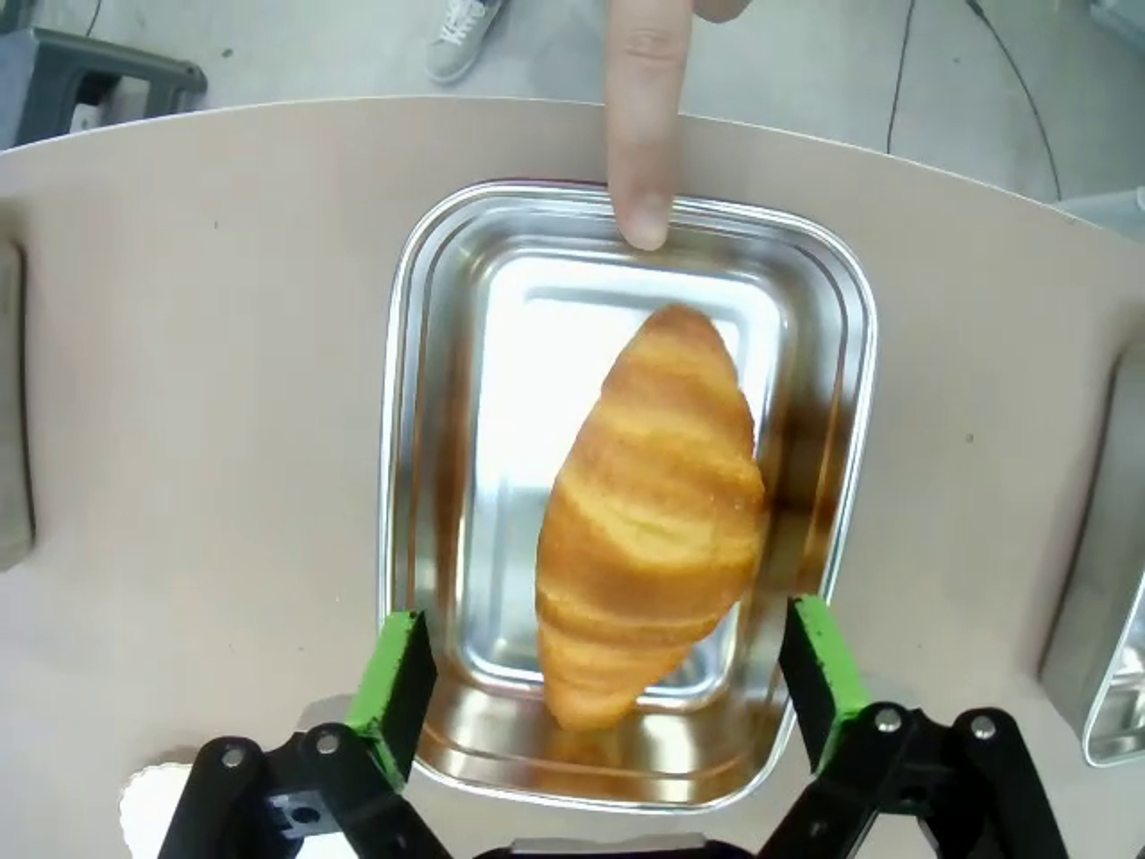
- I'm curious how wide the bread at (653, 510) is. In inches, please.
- 2.6 inches.
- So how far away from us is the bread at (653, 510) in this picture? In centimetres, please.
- 17.6 centimetres.
